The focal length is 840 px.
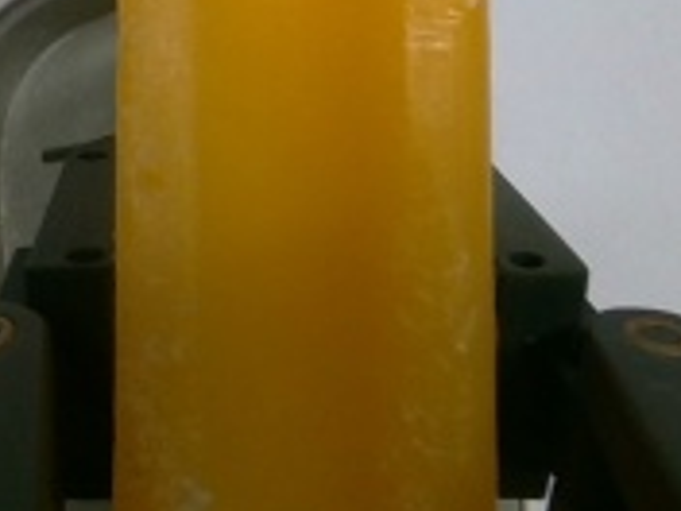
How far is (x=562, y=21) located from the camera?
0.20 metres

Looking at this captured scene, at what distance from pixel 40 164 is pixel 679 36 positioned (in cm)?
15.4

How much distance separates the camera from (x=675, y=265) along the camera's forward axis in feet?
0.67

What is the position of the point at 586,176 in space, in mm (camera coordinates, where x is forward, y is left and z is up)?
(200, -55, 18)

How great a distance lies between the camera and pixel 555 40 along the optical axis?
0.20 metres

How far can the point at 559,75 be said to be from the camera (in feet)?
0.66

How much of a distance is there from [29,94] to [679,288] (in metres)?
0.15

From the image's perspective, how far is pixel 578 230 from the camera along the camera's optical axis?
0.651 feet

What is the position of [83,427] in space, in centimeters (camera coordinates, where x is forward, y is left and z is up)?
(8.2, 2.6, -1.7)

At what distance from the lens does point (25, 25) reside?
5.16 inches

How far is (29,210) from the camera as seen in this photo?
136 mm

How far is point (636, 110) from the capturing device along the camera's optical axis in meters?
0.20

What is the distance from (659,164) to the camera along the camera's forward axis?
206 mm

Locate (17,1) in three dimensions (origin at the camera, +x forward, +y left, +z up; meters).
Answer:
(0.128, 0.052, 0.041)
